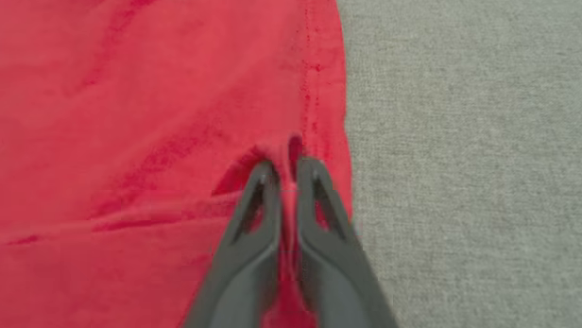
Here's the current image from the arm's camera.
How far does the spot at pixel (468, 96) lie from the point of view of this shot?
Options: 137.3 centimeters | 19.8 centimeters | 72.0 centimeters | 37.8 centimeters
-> 19.8 centimeters
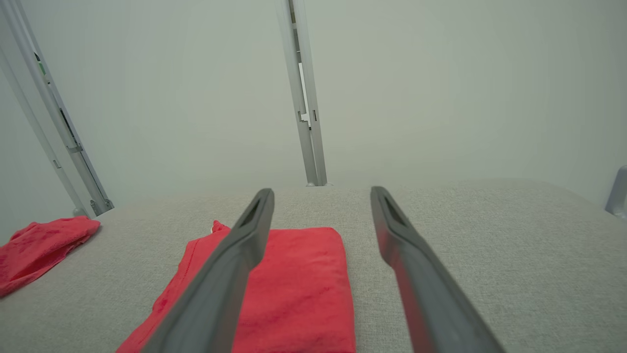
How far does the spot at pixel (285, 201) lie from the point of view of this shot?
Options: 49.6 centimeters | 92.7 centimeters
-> 49.6 centimeters
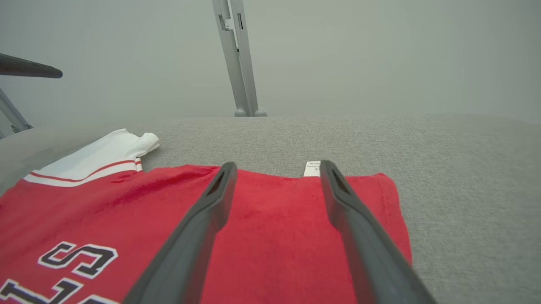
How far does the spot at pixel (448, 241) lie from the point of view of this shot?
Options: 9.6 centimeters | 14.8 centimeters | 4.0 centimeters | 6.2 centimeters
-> 14.8 centimeters
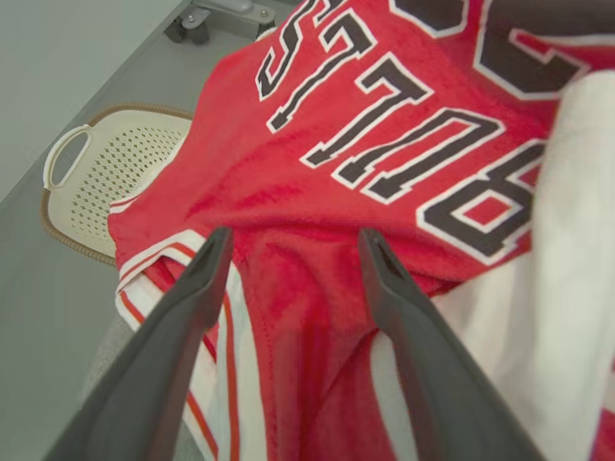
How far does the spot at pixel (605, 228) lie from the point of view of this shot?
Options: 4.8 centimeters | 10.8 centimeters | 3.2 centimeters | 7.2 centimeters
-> 7.2 centimeters
